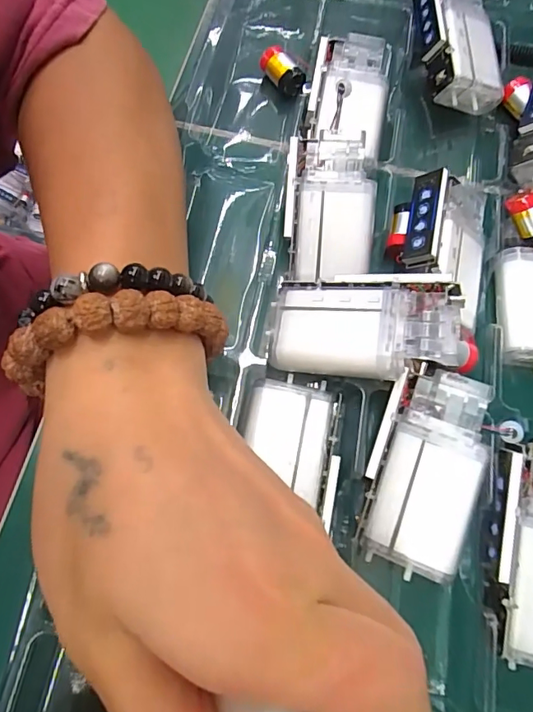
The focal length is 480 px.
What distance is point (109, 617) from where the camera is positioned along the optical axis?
4.87 inches

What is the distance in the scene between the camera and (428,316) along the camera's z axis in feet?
0.64

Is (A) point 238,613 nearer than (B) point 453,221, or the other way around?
(A) point 238,613

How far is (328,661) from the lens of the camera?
119 mm

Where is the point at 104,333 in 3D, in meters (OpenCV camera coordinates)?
(-0.051, -0.007, 0.150)

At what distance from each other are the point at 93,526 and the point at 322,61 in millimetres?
251

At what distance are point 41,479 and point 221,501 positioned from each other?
0.169 ft

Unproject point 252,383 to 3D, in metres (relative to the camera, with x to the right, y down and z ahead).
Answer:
(-0.007, 0.011, 0.224)

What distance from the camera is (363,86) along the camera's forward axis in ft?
0.82

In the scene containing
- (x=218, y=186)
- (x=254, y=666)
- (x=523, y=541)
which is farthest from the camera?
(x=218, y=186)

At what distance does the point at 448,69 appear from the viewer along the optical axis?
0.24 metres

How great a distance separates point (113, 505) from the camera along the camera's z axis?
0.418 feet

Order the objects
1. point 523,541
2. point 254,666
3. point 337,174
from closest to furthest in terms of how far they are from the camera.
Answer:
point 254,666, point 523,541, point 337,174

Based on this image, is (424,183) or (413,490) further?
(424,183)

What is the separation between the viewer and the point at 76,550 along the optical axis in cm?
12.8

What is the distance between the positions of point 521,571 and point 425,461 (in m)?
0.05

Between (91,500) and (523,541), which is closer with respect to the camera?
(91,500)

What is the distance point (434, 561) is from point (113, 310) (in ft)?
0.51

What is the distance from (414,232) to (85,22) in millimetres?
183

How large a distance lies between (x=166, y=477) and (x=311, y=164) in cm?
16.2

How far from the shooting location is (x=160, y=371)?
154 mm

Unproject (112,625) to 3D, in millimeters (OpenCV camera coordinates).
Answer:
(-37, 63, 124)

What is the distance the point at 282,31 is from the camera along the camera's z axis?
11.04 inches
